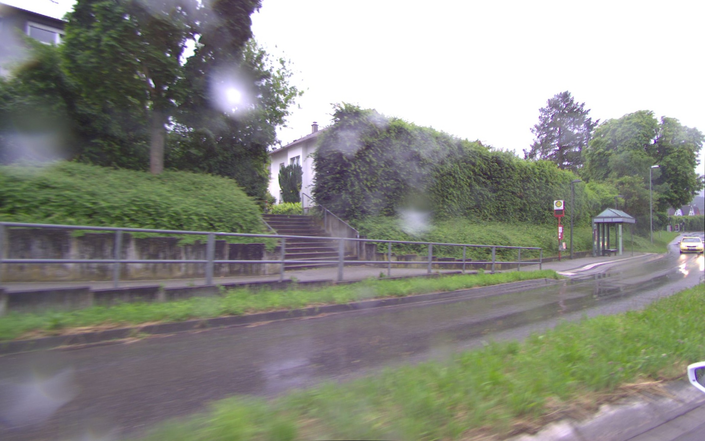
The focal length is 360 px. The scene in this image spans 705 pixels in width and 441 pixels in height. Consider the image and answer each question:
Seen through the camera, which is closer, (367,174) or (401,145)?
(367,174)

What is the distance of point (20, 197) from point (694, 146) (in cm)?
5986

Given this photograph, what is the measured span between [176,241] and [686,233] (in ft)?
148

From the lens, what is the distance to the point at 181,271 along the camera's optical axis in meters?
8.41

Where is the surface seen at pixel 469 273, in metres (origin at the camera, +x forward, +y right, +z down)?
(10.57, 3.33, 1.41)

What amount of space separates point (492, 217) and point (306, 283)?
50.8 ft

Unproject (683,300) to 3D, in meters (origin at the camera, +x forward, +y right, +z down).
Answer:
(5.92, 5.38, 1.22)

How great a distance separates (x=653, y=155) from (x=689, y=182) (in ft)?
23.1

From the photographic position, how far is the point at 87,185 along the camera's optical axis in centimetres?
799

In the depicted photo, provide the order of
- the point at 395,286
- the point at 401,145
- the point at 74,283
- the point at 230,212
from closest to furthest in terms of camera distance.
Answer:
1. the point at 74,283
2. the point at 395,286
3. the point at 230,212
4. the point at 401,145

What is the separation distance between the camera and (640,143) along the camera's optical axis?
44.3m

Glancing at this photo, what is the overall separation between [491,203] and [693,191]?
44.1 meters

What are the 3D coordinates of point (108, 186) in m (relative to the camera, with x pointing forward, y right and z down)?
(8.54, -5.82, -0.84)

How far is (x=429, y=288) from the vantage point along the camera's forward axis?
29.2ft

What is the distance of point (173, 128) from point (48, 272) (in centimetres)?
1045

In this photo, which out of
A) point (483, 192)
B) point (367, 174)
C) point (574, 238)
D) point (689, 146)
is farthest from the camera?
point (689, 146)

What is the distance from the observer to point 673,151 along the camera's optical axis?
41642 millimetres

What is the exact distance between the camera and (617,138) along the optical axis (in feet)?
143

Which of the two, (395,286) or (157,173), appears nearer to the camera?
(395,286)

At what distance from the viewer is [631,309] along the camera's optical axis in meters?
5.61

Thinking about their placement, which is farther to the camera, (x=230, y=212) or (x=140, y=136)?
(x=140, y=136)

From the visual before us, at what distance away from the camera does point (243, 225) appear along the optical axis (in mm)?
9553

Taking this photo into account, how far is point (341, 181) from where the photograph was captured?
13.4 meters
